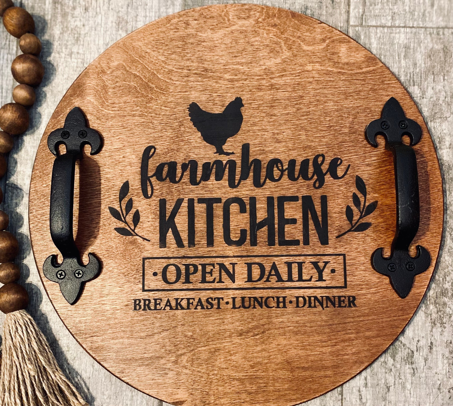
direct distance the cast iron pull handle at pixel (404, 198)–the round wooden bead at pixel (27, 70) (cm): 37
estimated 3D distance, pixel (321, 67) to pixel (38, 304) (cm): 35
the round wooden bead at pixel (27, 70) depth from viewpoint (cm): 51
distance from camera to pixel (38, 304) (cm): 51
distance camera to the cast iron pull handle at pixel (404, 198) (cm): 46
depth at pixel (217, 222) (cm): 49
